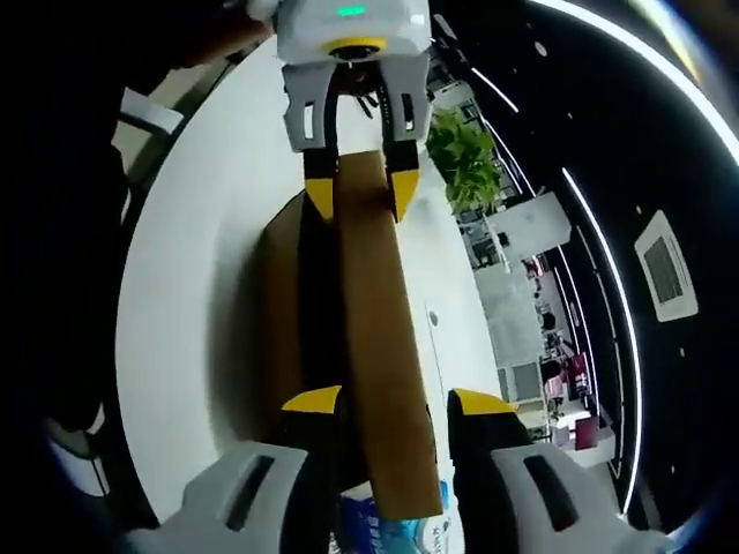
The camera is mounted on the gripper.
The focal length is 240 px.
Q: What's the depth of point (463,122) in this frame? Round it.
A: 62 cm
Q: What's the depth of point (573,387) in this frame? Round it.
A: 234 cm
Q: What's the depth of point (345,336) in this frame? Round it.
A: 14 cm
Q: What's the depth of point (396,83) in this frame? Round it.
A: 13 cm
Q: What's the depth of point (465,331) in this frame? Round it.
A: 76 cm
